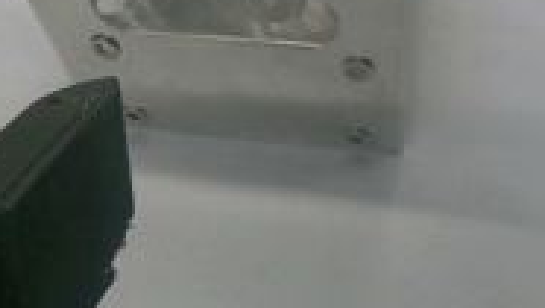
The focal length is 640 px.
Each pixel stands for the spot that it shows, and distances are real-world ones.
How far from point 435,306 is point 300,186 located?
0.052 metres

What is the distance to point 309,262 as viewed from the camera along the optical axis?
0.177 m

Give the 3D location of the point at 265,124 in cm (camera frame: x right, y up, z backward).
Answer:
(-0.2, 0.9, -19.5)

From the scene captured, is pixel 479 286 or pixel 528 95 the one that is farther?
pixel 528 95

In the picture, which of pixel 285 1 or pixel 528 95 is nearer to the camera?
pixel 285 1

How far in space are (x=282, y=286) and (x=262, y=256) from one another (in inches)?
0.42

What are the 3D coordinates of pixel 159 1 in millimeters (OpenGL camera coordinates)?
(-29, 40, -167)

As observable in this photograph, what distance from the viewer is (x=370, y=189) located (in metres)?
0.188

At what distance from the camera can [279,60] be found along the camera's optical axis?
0.557ft

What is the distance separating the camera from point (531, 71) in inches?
8.21

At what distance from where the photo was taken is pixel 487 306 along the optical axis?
6.46 inches

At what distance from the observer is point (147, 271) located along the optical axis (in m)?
0.181

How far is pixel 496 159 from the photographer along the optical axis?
19.0 cm

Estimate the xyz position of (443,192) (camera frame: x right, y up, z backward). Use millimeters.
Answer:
(51, -11, -185)

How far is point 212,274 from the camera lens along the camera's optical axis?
0.584 feet

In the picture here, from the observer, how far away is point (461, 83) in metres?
0.209

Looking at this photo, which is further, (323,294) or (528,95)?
(528,95)

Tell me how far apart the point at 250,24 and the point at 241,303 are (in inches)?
2.88

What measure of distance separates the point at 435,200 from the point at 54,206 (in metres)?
0.128

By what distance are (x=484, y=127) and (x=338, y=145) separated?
4.7 centimetres

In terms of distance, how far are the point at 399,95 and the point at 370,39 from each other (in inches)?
0.86
